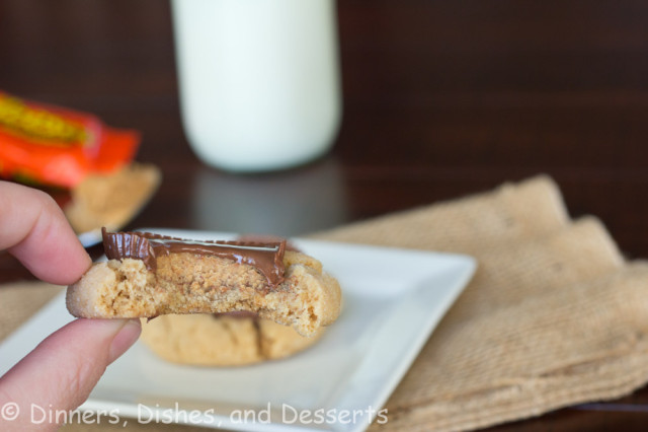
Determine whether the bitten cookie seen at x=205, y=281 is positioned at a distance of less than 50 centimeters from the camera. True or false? True
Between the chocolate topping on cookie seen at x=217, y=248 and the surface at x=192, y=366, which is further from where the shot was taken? surface at x=192, y=366
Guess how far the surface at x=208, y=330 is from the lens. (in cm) 44.1
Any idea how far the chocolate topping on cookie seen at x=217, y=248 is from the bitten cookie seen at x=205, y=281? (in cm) 1.1
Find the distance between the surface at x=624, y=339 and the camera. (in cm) 44.5
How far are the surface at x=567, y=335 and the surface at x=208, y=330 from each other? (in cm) 11.4
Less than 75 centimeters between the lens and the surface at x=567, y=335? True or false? True
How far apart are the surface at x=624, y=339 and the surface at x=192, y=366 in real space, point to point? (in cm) 13.6
